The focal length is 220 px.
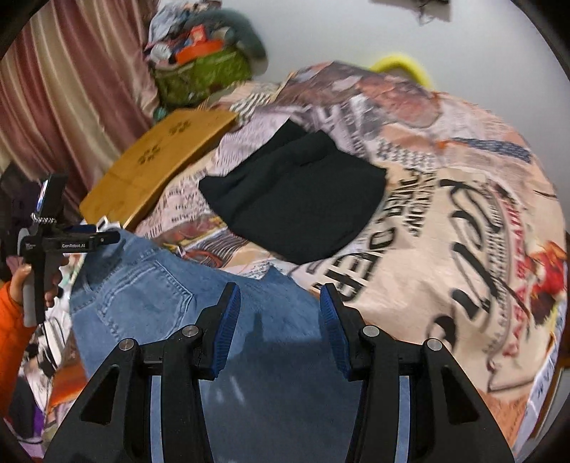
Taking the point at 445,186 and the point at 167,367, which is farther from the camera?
the point at 445,186

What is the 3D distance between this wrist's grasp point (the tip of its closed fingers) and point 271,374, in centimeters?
6.2

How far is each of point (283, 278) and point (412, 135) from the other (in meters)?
0.391

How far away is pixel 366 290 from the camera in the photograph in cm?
17.7

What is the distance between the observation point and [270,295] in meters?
0.178

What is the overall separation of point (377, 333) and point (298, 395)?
90 millimetres

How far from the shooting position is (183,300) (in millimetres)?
209

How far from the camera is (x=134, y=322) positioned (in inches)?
7.62

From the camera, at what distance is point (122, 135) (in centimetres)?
110.4

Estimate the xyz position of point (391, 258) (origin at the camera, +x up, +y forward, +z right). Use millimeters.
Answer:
(-20, 185, 106)

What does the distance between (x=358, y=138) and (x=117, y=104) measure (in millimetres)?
1532

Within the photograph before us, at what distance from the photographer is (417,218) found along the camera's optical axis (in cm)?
22.2

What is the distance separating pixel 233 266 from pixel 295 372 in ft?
0.584

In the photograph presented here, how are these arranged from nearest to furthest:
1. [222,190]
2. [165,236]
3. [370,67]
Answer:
[165,236] < [222,190] < [370,67]

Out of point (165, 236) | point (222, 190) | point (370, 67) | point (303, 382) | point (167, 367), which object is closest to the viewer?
point (167, 367)

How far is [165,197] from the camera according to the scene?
34.3 centimetres

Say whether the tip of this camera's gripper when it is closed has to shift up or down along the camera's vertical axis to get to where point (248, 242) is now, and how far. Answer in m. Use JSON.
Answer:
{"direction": "up", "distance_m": 0.028}

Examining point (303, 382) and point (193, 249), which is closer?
point (303, 382)

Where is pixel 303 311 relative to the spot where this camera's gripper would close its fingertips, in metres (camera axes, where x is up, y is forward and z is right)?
(-0.020, 0.030, 0.018)

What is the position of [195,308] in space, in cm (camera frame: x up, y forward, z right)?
(-7.1, 19.8, -8.2)

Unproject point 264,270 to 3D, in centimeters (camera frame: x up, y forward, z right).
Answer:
(-4.2, 27.1, -1.7)

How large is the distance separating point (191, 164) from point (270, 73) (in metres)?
1.211

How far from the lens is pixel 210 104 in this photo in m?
0.733

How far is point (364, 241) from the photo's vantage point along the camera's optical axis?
9.90 inches

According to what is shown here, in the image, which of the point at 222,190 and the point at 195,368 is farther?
the point at 222,190

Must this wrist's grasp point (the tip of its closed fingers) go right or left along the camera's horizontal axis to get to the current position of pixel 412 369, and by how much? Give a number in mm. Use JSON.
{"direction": "right", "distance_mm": 50}

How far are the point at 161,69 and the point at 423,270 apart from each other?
5.558 ft
